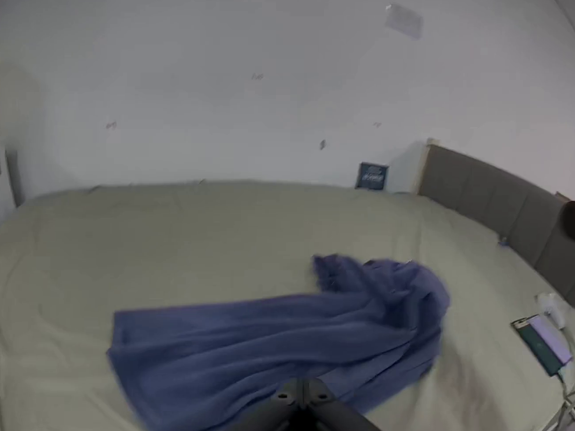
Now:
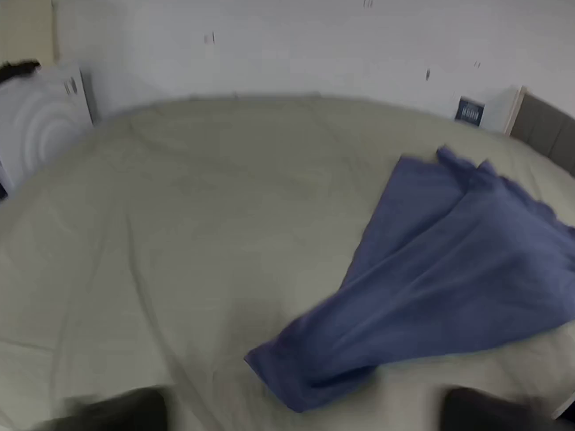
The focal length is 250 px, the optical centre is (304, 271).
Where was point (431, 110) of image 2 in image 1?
[327, 183]
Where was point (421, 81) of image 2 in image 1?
[315, 152]
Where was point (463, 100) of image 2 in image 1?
[364, 164]
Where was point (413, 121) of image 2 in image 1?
[286, 204]
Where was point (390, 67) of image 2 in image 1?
[282, 143]
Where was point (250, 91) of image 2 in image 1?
[147, 178]
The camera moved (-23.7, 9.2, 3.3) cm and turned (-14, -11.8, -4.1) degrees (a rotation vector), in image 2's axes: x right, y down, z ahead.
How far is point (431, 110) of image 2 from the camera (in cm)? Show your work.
Same point in image 1: (327, 183)
Lens distortion: too large to triangulate
Depth ≈ 98.9 cm
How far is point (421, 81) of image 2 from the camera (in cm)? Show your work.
Same point in image 1: (315, 152)
Lens distortion: too large to triangulate
Depth ≈ 88.2 cm
